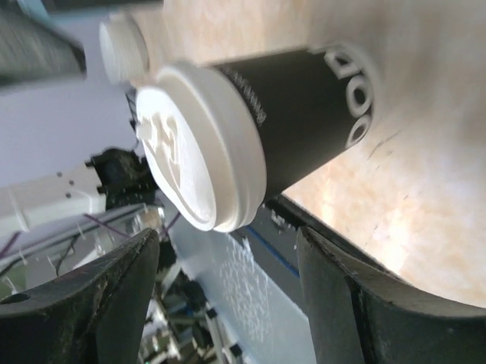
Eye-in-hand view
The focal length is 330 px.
The lid at (196, 129), left of the hand or right of it?
Left
In gripper-forward terms, how far away is the lid at (196, 129) from the tips?
About 2 cm
